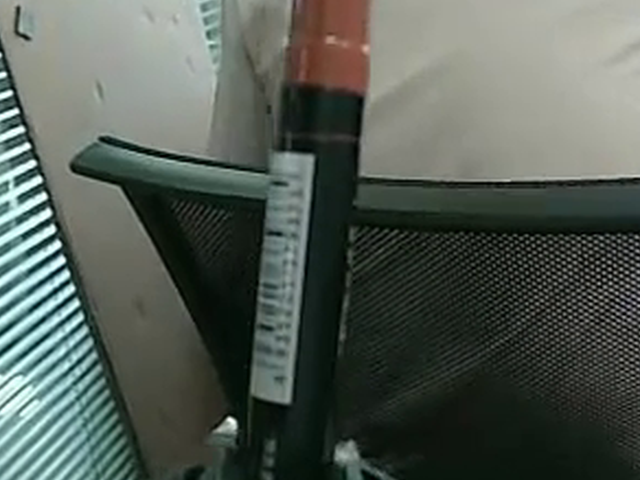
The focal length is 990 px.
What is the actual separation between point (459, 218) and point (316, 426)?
0.380 meters

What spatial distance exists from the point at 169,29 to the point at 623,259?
87.8cm

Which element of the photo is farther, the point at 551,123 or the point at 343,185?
the point at 551,123

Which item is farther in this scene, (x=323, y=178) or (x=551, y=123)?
(x=551, y=123)

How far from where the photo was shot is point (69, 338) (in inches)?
48.31

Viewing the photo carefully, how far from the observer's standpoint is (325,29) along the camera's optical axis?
0.456 ft

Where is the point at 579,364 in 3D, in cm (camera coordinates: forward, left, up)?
(59.4, -15.7, -7.6)

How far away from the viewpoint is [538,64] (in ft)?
2.207

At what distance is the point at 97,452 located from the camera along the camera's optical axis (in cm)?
126.5

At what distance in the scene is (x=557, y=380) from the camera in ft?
1.983

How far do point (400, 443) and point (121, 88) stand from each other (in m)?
0.667

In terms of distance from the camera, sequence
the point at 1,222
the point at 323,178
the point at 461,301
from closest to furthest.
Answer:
the point at 323,178
the point at 461,301
the point at 1,222

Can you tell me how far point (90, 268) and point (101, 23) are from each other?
0.925 feet

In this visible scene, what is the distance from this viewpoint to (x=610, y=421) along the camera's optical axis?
0.624 meters

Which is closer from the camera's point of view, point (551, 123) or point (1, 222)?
point (551, 123)

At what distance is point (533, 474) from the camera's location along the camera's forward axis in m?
0.658

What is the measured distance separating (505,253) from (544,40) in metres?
0.195

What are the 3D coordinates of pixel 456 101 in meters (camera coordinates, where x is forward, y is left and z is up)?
(0.686, -0.094, 0.094)

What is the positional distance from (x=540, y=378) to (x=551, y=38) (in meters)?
0.230

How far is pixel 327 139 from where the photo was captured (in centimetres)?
13.8

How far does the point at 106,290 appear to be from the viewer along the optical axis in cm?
111.4

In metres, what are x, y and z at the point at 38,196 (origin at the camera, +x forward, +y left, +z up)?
(1.191, 0.336, 0.052)

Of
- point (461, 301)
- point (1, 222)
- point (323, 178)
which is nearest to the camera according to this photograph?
point (323, 178)
